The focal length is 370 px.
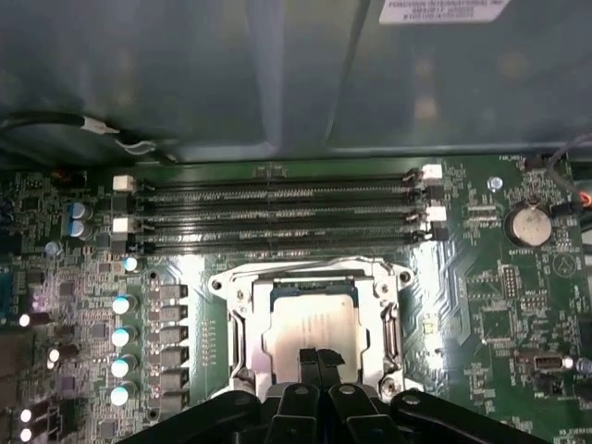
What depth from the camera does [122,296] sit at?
17.4 cm

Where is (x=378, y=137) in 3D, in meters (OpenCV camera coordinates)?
(0.040, -0.042, 0.173)

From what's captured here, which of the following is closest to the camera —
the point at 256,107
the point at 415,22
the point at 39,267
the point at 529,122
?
the point at 415,22

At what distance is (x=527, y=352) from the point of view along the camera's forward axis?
178 millimetres

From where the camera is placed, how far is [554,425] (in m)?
0.18

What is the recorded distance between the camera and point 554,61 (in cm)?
11.4

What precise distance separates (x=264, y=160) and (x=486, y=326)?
0.14 m

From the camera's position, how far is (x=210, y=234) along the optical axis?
185mm

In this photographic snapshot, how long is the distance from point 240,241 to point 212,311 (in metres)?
0.04

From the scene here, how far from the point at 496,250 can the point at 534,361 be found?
0.06 m

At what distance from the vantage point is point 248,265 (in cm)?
18.3

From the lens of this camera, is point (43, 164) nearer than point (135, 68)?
No

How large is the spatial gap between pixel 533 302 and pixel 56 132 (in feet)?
0.77

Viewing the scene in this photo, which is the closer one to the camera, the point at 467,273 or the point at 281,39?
the point at 281,39

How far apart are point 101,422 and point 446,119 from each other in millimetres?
210

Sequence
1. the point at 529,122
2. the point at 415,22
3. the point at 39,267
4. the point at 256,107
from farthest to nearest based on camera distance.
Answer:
the point at 39,267 → the point at 529,122 → the point at 256,107 → the point at 415,22

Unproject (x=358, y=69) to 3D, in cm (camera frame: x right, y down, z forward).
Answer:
(2.0, -4.9, 11.5)

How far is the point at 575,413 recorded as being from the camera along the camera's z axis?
0.18 m

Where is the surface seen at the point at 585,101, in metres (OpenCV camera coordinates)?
(0.115, -0.049, 0.143)

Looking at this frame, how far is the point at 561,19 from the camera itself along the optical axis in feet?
0.31

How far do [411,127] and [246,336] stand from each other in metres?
0.12

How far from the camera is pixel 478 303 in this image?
0.18 metres

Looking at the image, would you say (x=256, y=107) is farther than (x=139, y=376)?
No
